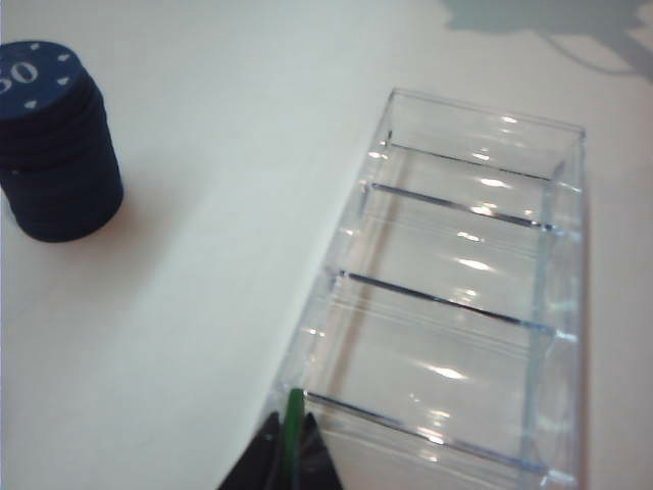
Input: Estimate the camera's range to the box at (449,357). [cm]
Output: 15.3 centimetres.
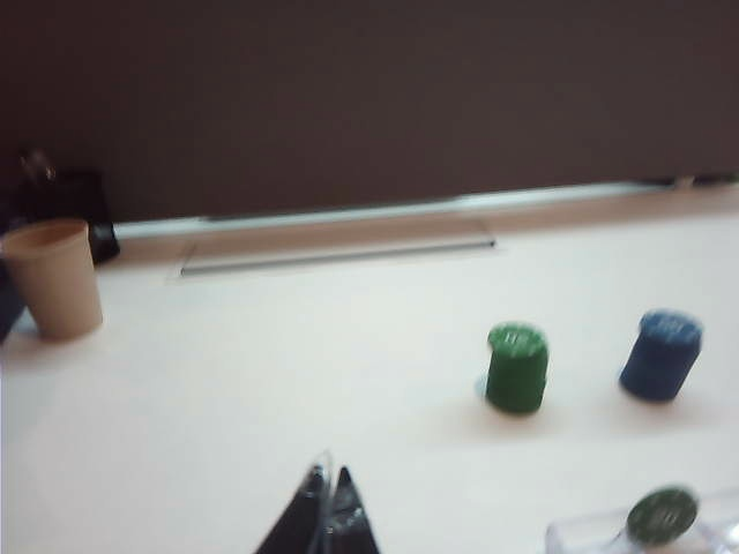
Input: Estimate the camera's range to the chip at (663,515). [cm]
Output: 26.7 centimetres.
